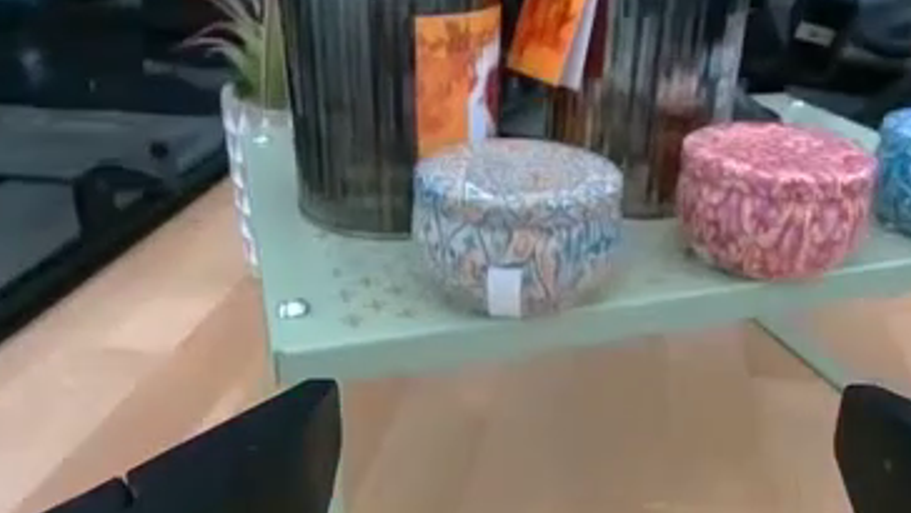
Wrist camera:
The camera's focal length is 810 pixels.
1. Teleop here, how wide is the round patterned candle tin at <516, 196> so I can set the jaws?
approx. 59 millimeters
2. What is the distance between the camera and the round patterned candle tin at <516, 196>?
approx. 217 millimeters
